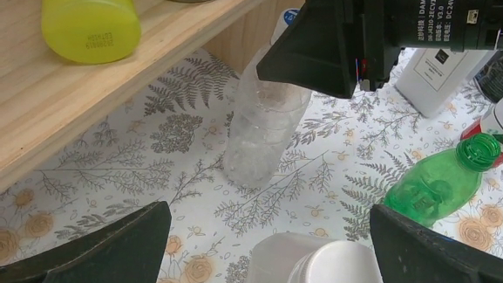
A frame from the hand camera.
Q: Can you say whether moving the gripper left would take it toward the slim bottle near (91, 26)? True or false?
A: true
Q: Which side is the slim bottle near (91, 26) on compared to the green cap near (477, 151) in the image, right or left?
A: left
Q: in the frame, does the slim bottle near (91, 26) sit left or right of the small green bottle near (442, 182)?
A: left
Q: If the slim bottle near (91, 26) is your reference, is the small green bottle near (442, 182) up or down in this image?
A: down
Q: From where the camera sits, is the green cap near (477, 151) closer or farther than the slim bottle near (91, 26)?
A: farther
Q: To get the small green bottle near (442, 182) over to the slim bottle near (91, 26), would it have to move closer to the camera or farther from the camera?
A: closer
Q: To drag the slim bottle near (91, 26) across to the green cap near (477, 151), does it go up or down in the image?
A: down
